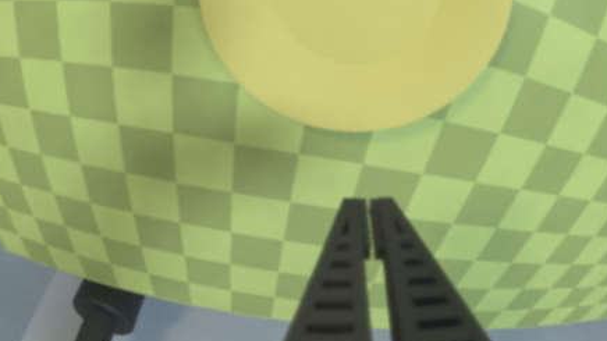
Checking: how far is pixel [174, 75] from the plate at [355, 6]? Answer in a sentence.
It comes to 12.2 cm.
camera to the plate at [355, 6] longer than camera to pixel [174, 75]? True or false?
false
how far is pixel [187, 0] from pixel [237, 93] in real life
Answer in a sentence.
The distance is about 6.8 cm.
At what distance from the camera does pixel [455, 42] appear? Tell me briefly.
Close to 18.8 cm.
